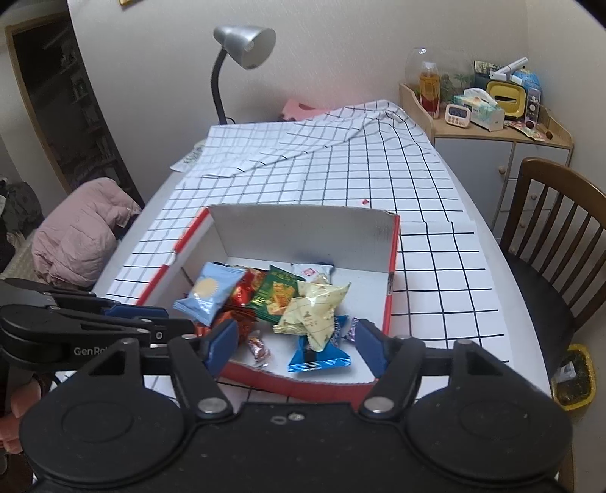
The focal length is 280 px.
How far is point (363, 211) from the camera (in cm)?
34.6
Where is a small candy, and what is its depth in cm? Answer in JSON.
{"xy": [260, 351], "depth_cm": 34.0}
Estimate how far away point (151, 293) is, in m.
0.318
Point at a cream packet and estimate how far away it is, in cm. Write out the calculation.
Pixel: (313, 313)
Opposite edges: (292, 299), (334, 319)
Apparent size = √((334 - 292)² + (319 - 299)²) = 47 px
Real size ≈ 5.3 cm
Distance from the camera = focal length · real size / apparent size = 280 · 5.3 / 47 = 31.6 cm
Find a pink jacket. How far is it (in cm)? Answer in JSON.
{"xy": [80, 235], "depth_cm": 84.2}
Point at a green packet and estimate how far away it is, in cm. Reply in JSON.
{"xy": [275, 296], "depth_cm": 35.5}
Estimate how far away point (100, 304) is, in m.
0.180
